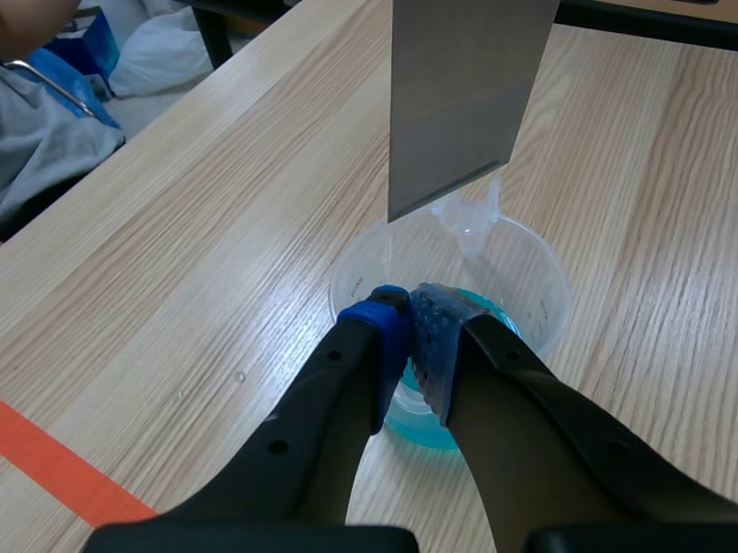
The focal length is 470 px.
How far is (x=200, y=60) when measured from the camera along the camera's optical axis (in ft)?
5.953

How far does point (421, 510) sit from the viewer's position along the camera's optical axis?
0.705ft

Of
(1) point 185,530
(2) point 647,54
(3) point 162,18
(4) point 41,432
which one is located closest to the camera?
(1) point 185,530

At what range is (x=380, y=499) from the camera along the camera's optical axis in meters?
0.219

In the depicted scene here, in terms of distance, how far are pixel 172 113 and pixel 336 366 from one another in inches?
16.71

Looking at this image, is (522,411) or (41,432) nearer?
(522,411)

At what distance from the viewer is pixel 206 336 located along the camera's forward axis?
0.283 meters

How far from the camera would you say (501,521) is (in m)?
0.084

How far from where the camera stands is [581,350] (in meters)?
0.256

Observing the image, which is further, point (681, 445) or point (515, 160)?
point (515, 160)

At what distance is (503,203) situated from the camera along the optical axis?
32.7 cm

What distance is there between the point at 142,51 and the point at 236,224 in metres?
1.848

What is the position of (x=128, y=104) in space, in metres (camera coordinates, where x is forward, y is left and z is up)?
(1.866, 0.955, 0.684)

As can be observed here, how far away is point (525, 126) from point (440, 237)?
204 mm

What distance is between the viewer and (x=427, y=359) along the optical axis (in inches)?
4.41

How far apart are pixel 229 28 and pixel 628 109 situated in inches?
49.96

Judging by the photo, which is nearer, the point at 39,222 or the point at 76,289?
the point at 76,289

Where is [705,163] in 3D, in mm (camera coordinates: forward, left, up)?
(334, -243, 82)

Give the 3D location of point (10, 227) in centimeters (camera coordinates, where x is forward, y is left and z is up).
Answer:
(52.5, 40.3, 5.6)

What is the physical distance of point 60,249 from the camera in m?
0.339

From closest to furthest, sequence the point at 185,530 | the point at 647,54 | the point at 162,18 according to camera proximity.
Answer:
the point at 185,530 → the point at 647,54 → the point at 162,18

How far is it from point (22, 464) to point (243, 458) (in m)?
0.259

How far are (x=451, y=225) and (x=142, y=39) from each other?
80.54 inches
